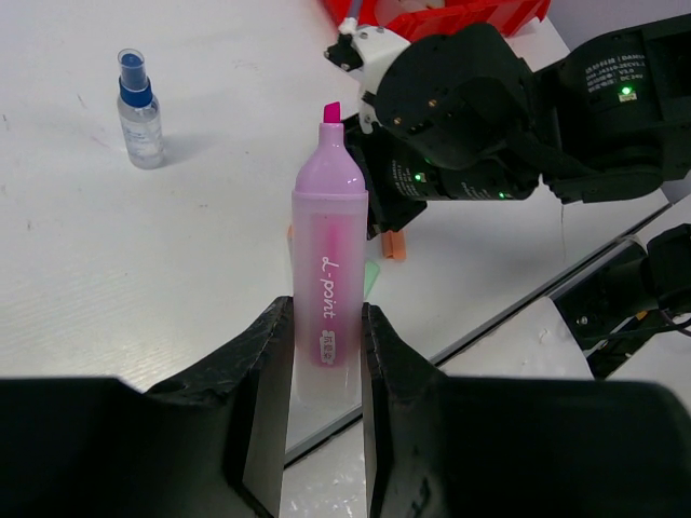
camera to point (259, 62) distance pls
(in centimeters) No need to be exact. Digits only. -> 49
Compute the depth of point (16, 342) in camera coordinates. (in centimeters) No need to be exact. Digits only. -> 33
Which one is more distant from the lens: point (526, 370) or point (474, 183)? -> point (526, 370)
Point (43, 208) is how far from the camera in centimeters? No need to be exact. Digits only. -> 36
